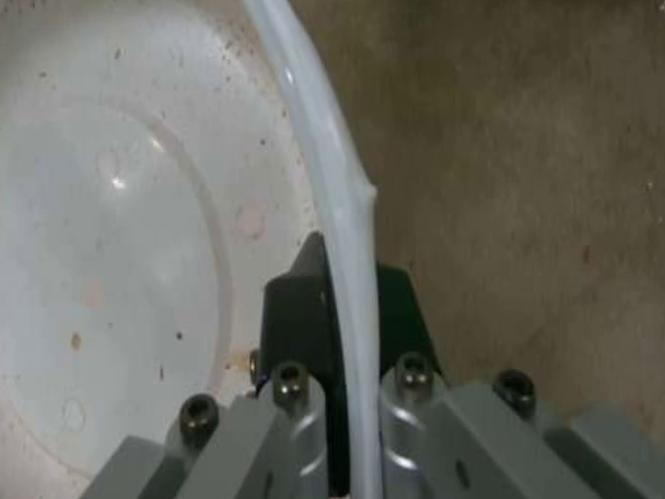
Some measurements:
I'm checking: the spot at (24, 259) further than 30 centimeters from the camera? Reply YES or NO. NO
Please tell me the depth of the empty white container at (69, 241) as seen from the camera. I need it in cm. Roughly 18.8 centimeters.
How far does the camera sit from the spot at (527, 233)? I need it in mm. I'd estimate 609 millimeters.
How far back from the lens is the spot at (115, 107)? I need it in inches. Somewhere near 7.1 inches.
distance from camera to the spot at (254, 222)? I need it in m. That's 0.179 meters.
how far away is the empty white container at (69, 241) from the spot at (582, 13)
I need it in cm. Just about 57.9 centimeters.
